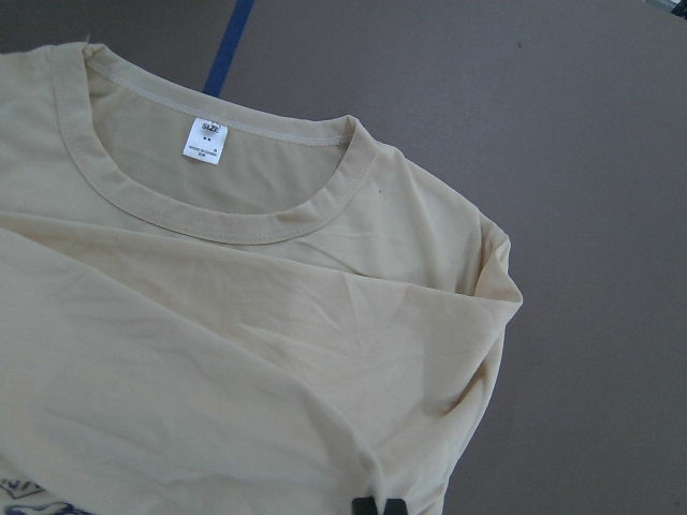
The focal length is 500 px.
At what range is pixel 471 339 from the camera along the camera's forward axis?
0.294 meters

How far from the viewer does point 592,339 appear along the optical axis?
328mm

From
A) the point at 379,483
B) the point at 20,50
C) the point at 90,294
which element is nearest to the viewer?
the point at 379,483

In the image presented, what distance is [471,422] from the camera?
0.919 ft

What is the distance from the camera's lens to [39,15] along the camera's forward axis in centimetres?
29.2

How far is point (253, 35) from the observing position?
12.43 inches

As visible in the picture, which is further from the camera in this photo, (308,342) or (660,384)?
(660,384)

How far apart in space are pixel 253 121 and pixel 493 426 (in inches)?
9.36

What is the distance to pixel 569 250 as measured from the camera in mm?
335

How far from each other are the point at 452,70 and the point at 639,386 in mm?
246

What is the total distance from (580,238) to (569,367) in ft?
0.284

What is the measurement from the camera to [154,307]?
0.230 meters

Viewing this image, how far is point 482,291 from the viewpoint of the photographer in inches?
12.27

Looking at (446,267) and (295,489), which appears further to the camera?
(446,267)

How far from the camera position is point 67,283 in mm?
231

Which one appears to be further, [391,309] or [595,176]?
[595,176]

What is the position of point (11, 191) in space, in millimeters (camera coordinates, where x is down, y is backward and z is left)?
(-38, -272, 182)

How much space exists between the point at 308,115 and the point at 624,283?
0.240m

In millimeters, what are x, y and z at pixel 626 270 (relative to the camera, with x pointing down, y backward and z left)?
(7, -341, -193)

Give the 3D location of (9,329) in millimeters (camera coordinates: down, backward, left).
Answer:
(31, -220, 148)

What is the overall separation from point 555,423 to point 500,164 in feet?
0.560

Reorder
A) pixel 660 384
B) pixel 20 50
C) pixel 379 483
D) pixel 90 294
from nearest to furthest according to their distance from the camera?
pixel 379 483
pixel 90 294
pixel 20 50
pixel 660 384

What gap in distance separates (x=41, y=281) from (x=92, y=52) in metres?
0.147
